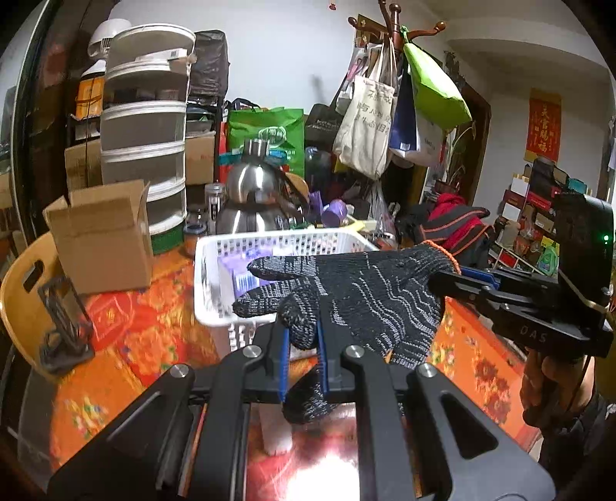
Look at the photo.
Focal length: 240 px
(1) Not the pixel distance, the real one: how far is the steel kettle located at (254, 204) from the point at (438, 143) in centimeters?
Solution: 86.4
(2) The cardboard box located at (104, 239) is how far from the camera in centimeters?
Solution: 31.9
